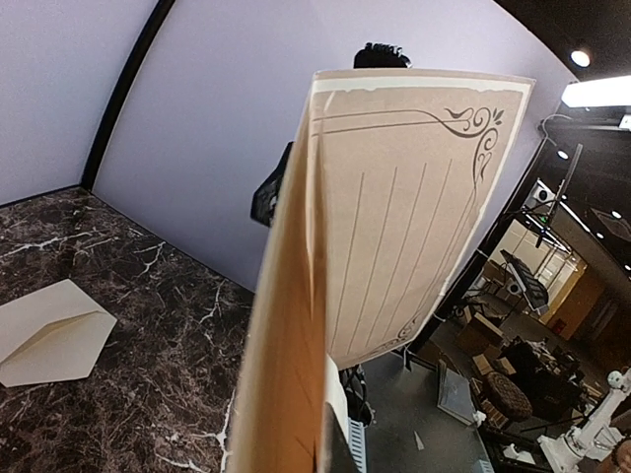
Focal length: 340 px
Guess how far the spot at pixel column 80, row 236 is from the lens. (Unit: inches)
It's about 23.0in away.

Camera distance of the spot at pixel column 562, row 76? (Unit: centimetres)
The depth is 63.1cm.

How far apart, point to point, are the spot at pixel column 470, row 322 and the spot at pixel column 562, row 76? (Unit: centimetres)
I'd say 329.5cm.

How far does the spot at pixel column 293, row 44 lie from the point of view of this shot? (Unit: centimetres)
Around 69.3cm.

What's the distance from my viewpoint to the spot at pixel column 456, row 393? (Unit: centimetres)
The depth is 78.5cm.

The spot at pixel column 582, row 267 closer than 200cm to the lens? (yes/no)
No

